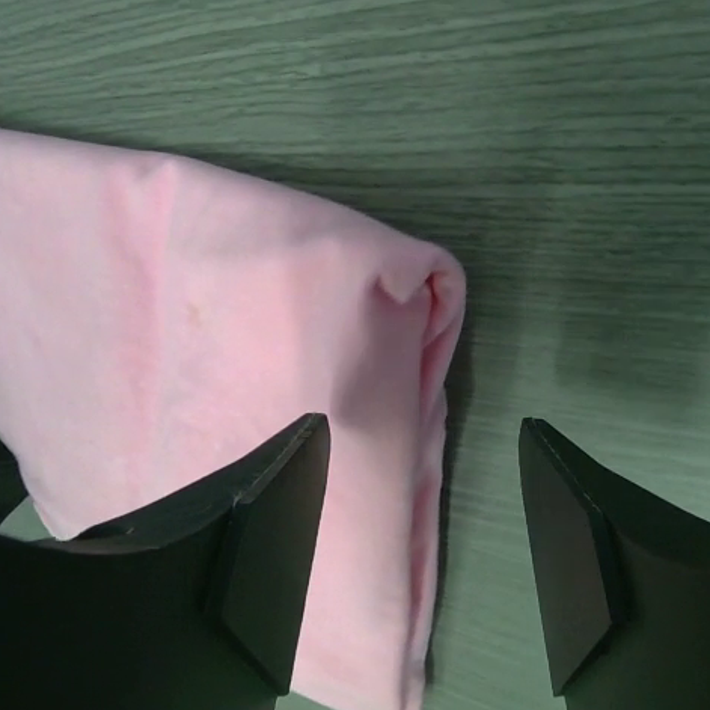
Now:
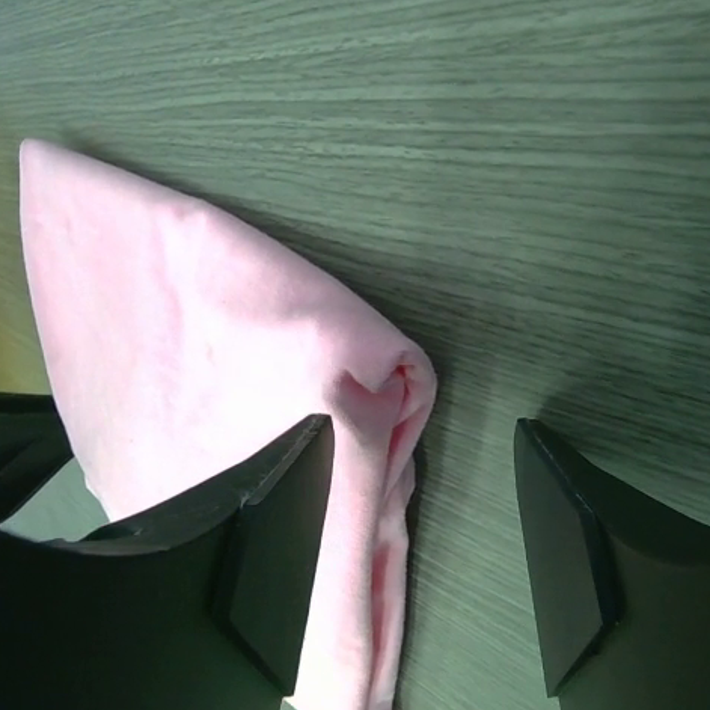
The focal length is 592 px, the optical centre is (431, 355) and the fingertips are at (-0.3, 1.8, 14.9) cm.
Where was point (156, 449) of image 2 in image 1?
[124, 445]
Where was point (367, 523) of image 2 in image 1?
[407, 451]
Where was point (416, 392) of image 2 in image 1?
[448, 301]
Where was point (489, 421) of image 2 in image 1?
[527, 323]
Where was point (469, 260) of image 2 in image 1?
[501, 158]
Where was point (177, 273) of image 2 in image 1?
[141, 237]
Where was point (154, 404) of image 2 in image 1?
[119, 394]
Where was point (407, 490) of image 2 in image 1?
[443, 413]
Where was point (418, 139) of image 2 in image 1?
[436, 41]
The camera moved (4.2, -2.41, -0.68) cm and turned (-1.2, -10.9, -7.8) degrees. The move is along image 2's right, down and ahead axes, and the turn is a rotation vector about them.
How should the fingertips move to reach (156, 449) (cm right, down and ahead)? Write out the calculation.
In image 1: (124, 445)
Lens distortion: small
With the camera's turn undone = (124, 445) rotated by (1.2, 10.9, 7.8) degrees = (248, 394)
Parallax in x = 248 - 156 = 92 px
Pixels from centre = 248 - 431 = -183 px
Depth = (focal length · move right - pixels from centre · move ahead) / parallax = (592 · 4.2 - (-183) · (-0.68)) / 92 = (2486.4 - 124.44) / 92 = 2361.96 / 92 = 25.7 cm
Right of the camera ≈ -12.1 cm
Down from the camera ≈ 4.2 cm
From the fingertips = (right, down, depth) - fingertips = (-12.1, 4.2, 25.7) - (-0.3, 1.8, 14.9) = (-11.8, 2.4, 10.8) cm
Between the fingers? no
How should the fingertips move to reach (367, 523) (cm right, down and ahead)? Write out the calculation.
In image 1: (407, 451)
Lens distortion: small
With the camera's turn undone = (407, 451) rotated by (1.2, 10.9, 7.8) degrees = (508, 443)
Parallax in x = 508 - 367 = 141 px
Pixels from centre = 508 - 431 = 77 px
Depth = (focal length · move right - pixels from centre · move ahead) / parallax = (592 · 4.2 - 77 · (-0.68)) / 141 = (2486.4 - (-52.36)) / 141 = 2538.76 / 141 = 18.0 cm
Right of the camera = (x - centre x) · depth / focal length = (367 - 431) · 18.0 / 592 = -1.9 cm
Down from the camera = (y - centre y) · depth / focal length = (523 - 355) · 18.0 / 592 = 5.1 cm
From the fingertips = (right, down, depth) - fingertips = (-1.9, 5.1, 18.0) - (-0.3, 1.8, 14.9) = (-1.6, 3.3, 3.1) cm
Between the fingers? no
